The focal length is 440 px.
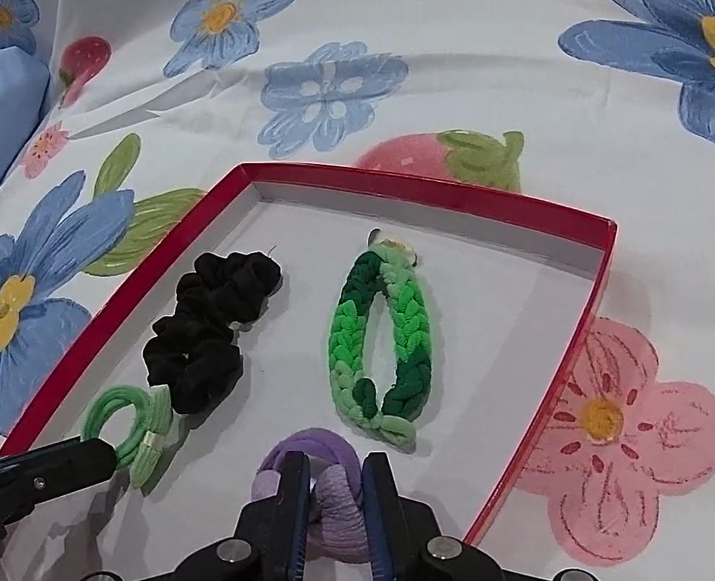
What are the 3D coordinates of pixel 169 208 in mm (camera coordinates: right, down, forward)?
(-125, -59, 278)

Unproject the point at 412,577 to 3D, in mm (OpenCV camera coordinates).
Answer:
(11, 53, 70)

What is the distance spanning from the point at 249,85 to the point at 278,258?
0.176 metres

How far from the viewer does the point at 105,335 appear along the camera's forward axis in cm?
21.5

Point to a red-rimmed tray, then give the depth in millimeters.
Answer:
(577,330), 117 millimeters

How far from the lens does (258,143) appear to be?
0.296m

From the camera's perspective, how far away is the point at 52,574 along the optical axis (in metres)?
0.141

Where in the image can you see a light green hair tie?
[140, 428]

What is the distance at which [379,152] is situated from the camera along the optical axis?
9.25 inches

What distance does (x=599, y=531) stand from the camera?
0.104 metres

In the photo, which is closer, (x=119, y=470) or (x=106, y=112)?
(x=119, y=470)

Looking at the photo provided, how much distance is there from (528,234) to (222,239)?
6.55 inches

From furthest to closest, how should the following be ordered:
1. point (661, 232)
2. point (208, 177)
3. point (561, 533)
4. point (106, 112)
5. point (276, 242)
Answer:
1. point (106, 112)
2. point (208, 177)
3. point (276, 242)
4. point (661, 232)
5. point (561, 533)

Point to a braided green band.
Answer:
[383,346]

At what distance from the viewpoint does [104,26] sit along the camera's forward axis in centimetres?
39.3

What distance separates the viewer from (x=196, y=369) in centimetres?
17.4

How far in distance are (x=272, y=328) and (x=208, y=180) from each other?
0.146 meters

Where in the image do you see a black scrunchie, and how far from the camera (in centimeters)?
(210,332), 18.7 centimeters

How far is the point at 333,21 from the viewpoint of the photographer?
30.0 centimetres

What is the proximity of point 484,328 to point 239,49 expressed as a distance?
31.0 cm

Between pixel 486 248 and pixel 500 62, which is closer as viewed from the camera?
pixel 486 248

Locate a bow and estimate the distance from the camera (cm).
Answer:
[339,505], 11.3 cm
